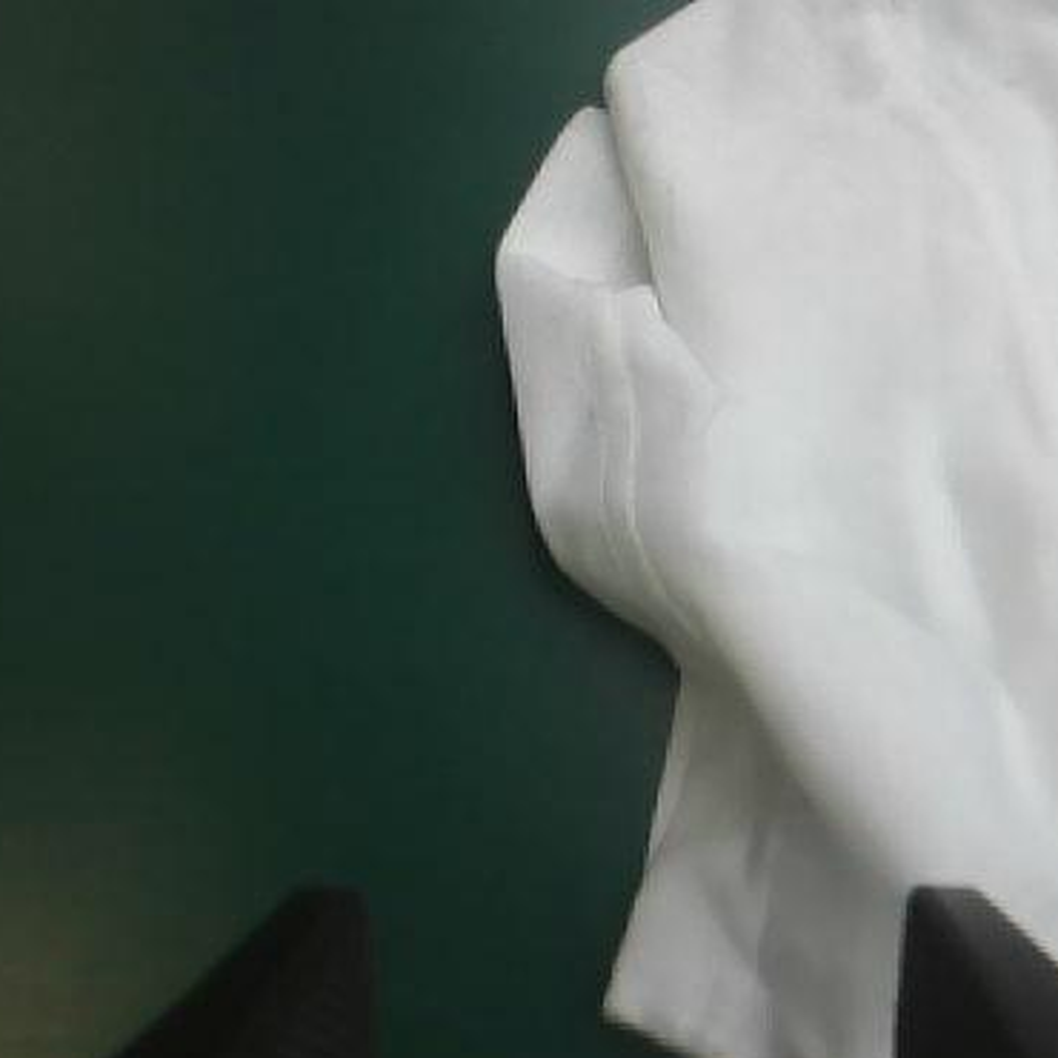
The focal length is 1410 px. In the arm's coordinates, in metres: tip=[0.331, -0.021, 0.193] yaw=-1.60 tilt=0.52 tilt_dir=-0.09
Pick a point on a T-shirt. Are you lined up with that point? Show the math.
T-shirt: pixel (1039, 387)
Where the gripper would land: (623, 918)
Offset right in the image ≈ 0.071 m
Offset up in the image ≈ 0.084 m
Image right, in the arm's axes = (cos(yaw), sin(yaw)) = (cos(-1.60), sin(-1.60)) = (-0.029, -1.000)
Image up, in the arm's axes = (-sin(yaw), cos(yaw)) = (1.000, -0.029)
Move = offset right * image right + offset up * image up = 0.071 * (-0.029, -1.000) + 0.084 * (1.000, -0.029) = (0.082, -0.073) m
New position = tip + move = (0.331, -0.021) + (0.082, -0.073) = (0.413, -0.094) m
Length of the move = sqrt(0.082^2 + (-0.073)^2) = 0.110 m
Lined up (within 0.02 m)? 0.110 >= 0.02, so no
